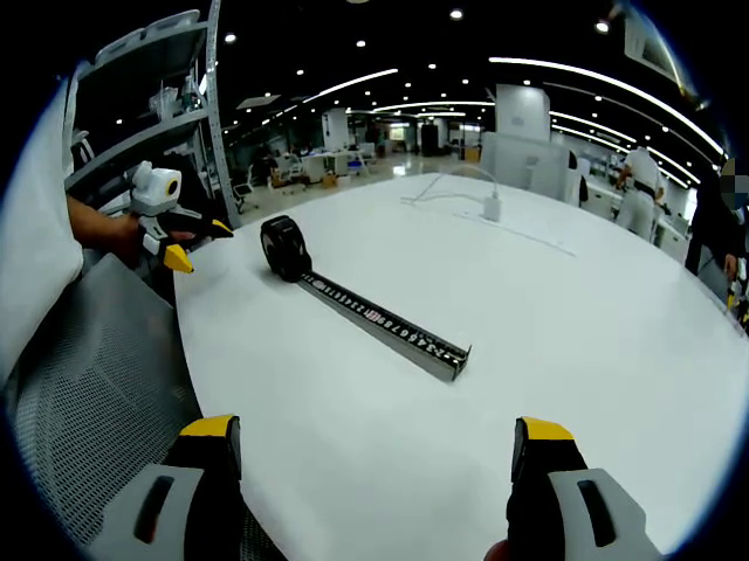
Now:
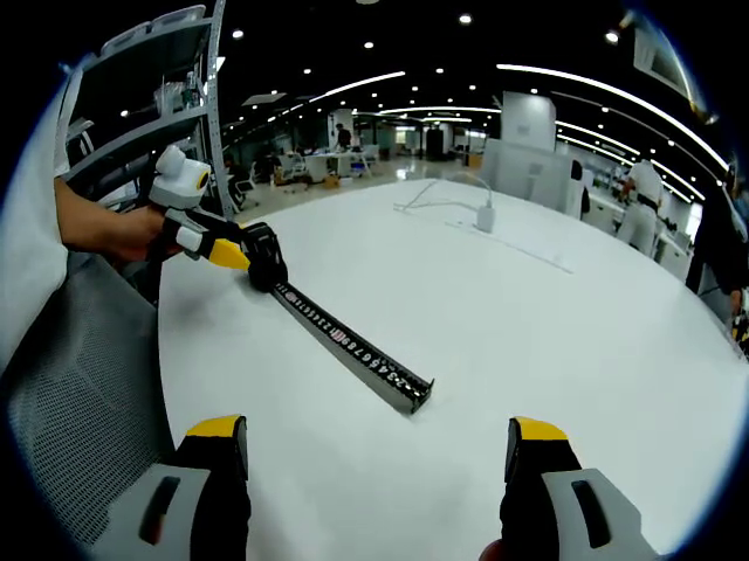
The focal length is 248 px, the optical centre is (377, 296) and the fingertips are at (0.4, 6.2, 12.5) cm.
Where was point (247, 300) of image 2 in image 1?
[273, 290]
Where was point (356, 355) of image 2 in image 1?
[394, 332]
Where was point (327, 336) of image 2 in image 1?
[362, 317]
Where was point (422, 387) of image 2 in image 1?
[460, 355]
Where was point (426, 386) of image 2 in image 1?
[464, 354]
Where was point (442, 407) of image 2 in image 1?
[479, 373]
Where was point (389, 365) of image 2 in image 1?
[426, 338]
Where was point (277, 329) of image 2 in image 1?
[307, 315]
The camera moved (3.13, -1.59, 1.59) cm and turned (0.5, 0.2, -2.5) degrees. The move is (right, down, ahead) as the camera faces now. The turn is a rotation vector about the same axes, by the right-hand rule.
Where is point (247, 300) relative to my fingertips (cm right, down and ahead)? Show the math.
Same point in image 1: (273, 290)
Lens distortion: too large to triangulate
Estimated depth ≈ 28.5 cm
Right of the camera ≈ -16.6 cm
Down from the camera ≈ 0.6 cm
Offset = (right, down, depth) - fingertips = (-16.6, 0.6, 28.5) - (0.4, 6.2, 12.5) = (-17.0, -5.6, 16.0) cm
Would closing now pinch that exact spot? no
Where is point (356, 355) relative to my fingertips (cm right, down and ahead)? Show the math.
Same point in image 1: (394, 332)
Lens distortion: small
With the camera's turn undone = (394, 332) rotated by (-0.5, -0.2, 2.5) degrees = (392, 335)
Shift in x = 392 - 356 = 36 px
Pixels from centre = 392 - 377 = 15 px
Depth = (focal length * move right - pixels from centre * move ahead) / shift = (248 * 3.13 - 15 * 1.59) / 36 = (776.24 - 23.85) / 36 = 752.39 / 36 = 20.9 cm
Right of the camera ≈ -1.9 cm
Down from the camera ≈ 5.1 cm
Offset = (right, down, depth) - fingertips = (-1.9, 5.1, 20.9) - (0.4, 6.2, 12.5) = (-2.3, -1.1, 8.4) cm
Would closing now pinch that exact spot? no
